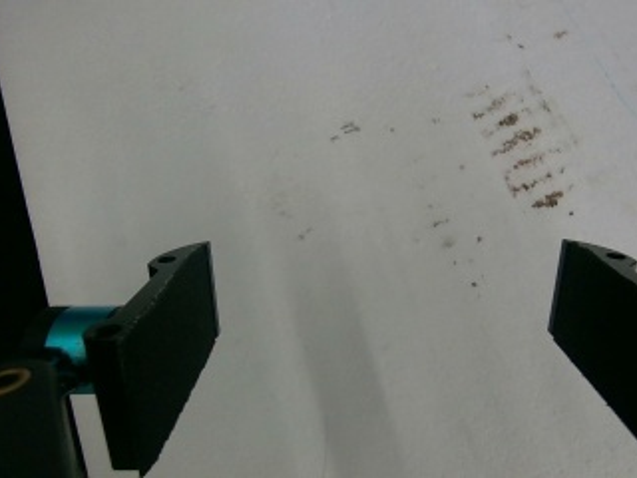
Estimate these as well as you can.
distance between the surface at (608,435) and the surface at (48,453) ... 21.2 cm
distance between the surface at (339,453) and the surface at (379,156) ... 13.9 cm
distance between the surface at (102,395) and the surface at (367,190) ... 16.3 cm
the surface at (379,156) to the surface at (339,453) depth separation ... 3.0 cm
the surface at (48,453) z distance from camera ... 5.0 cm
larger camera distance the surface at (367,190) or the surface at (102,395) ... the surface at (367,190)
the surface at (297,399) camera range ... 19.1 cm
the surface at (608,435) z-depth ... 18.0 cm
